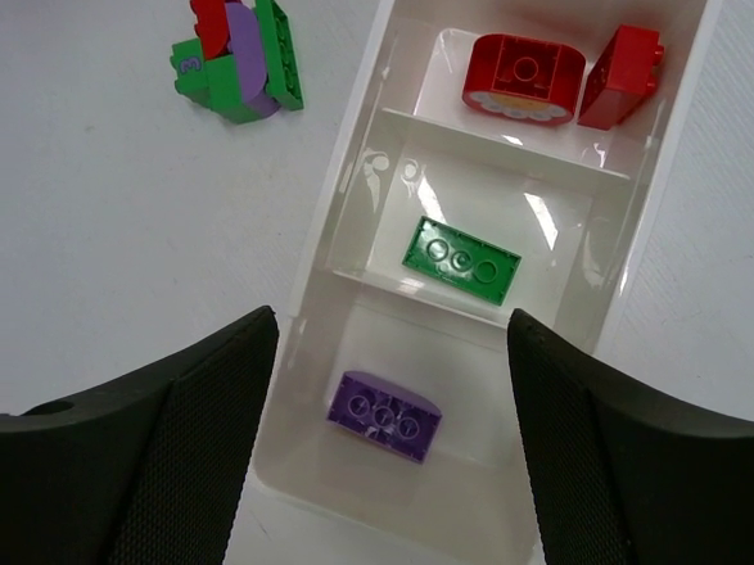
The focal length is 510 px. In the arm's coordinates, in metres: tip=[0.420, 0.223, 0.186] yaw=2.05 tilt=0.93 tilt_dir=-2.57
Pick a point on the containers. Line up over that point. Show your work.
Containers: pixel (366, 129)
Where the gripper would land: (432, 302)
Offset right in the picture ~ -0.027 m
Offset up in the picture ~ 0.085 m
Picture right, in the arm's axes = (cos(yaw), sin(yaw)) = (cos(2.05), sin(2.05)) = (-0.461, 0.887)
Picture up, in the arm's axes = (-sin(yaw), cos(yaw)) = (-0.887, -0.461)
Move = offset right * picture right + offset up * picture up = -0.027 * (-0.461, 0.887) + 0.085 * (-0.887, -0.461) = (-0.063, -0.063) m
New position = tip + move = (0.420, 0.223) + (-0.063, -0.063) = (0.357, 0.160) m
Length of the move = sqrt((-0.063)**2 + (-0.063)**2) = 0.089 m
Lined up before moving (within 0.02 m)? 0.089 >= 0.02, so no
